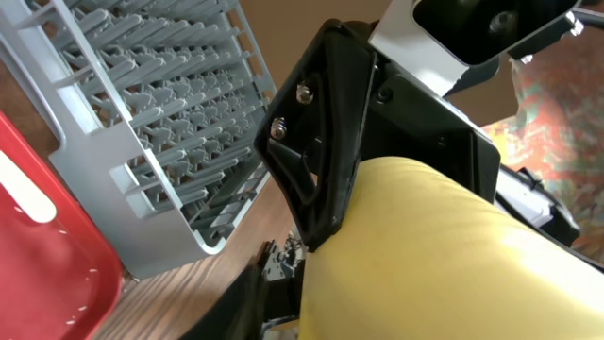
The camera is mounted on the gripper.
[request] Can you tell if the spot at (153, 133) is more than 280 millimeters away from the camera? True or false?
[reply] True
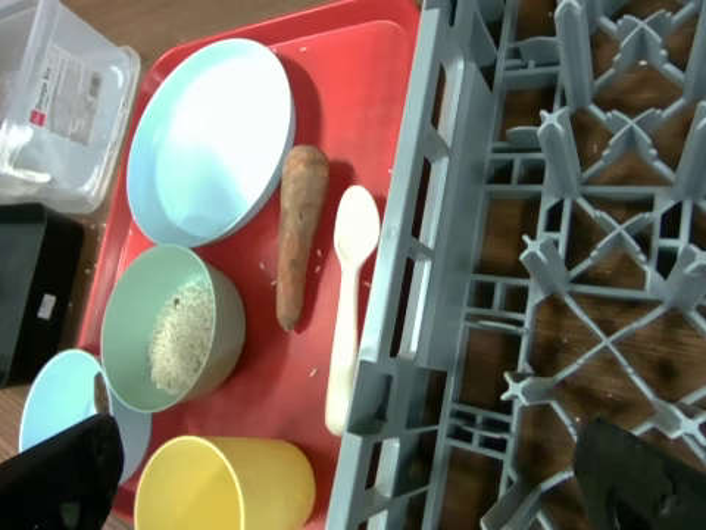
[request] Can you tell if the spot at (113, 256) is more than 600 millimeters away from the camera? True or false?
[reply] False
